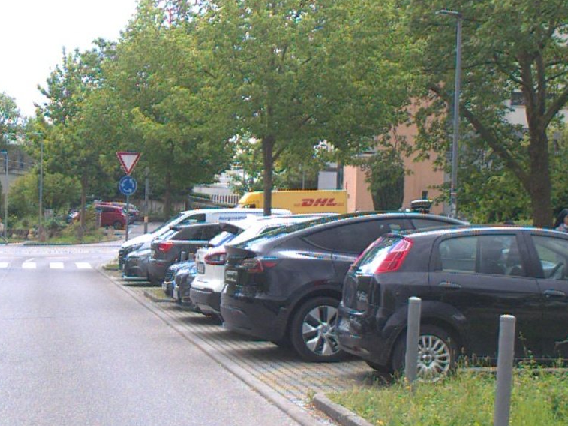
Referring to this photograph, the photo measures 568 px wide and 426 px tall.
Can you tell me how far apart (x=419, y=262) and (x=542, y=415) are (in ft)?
10.5

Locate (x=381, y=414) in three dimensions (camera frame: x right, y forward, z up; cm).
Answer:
(73, 933, -145)

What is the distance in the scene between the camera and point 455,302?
11.4 meters

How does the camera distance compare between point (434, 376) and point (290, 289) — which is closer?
point (434, 376)

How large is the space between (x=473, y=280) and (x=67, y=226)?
6793 cm

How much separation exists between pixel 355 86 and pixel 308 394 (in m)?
13.3

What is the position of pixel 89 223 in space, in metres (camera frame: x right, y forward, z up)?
(-12.37, 76.65, -0.62)

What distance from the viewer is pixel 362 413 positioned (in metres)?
9.41

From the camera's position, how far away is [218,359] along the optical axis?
14.0 metres

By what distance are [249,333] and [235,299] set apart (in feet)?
1.32

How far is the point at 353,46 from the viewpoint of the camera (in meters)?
24.6

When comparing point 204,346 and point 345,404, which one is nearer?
point 345,404

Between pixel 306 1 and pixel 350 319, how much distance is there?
14.1m

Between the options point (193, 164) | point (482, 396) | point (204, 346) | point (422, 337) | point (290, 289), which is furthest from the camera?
point (193, 164)

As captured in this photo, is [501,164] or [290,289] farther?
[501,164]

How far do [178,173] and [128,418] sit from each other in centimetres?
3178

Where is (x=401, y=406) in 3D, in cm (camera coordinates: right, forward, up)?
(86, 925, -138)

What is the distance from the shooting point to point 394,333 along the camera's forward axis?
1142cm

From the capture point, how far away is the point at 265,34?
915 inches

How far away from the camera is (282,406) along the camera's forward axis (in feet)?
34.1

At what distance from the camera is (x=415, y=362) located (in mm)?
10102

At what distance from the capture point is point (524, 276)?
11.7 metres

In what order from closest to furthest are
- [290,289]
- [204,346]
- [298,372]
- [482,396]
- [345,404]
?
[482,396], [345,404], [298,372], [290,289], [204,346]
